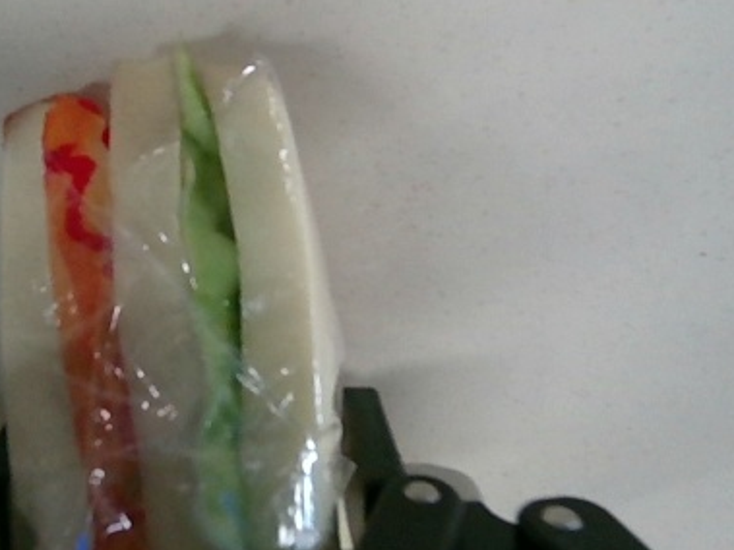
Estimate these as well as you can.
I need to point straight at the wrapped sandwich at 171,343. How much left/right, how much up/down? Tell me briefly.

Approximately 1 millimeter left and 37 millimeters up.

